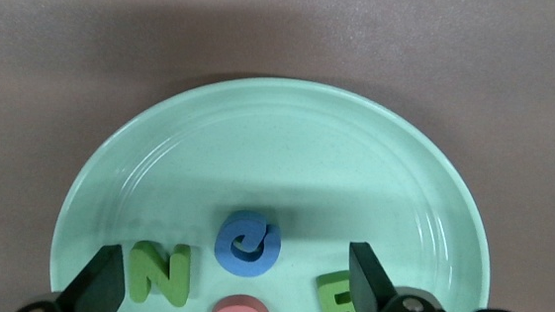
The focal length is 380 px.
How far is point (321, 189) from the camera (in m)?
0.186
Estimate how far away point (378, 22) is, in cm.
17.2
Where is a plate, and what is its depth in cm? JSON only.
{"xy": [306, 154], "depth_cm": 18.2}
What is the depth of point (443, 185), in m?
0.167
